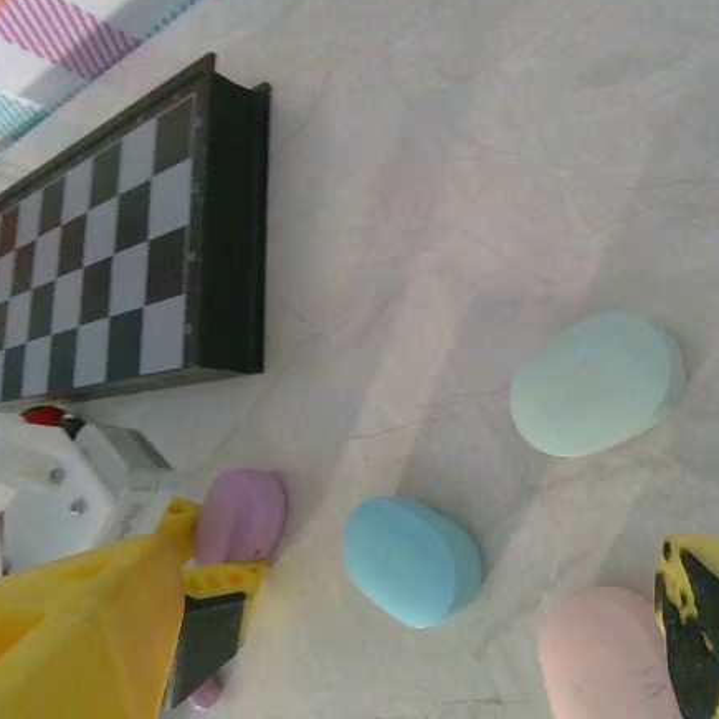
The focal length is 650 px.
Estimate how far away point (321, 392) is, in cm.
33.0
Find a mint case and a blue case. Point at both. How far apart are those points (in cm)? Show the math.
Mint case: at (595, 384), depth ~ 21.7 cm
Blue case: at (412, 561), depth ~ 25.0 cm
Difference across the image ~ 9.4 cm
Depth difference = 25.0 - 21.7 = 3.3 cm
Straight-line distance = sqrt(difference across the image**2 + depth difference**2) = sqrt(9.4**2 + 3.3**2) = 10.0 cm
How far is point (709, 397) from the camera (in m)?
0.215
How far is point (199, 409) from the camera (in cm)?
39.2
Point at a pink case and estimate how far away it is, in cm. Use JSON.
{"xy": [605, 661], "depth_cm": 19.9}
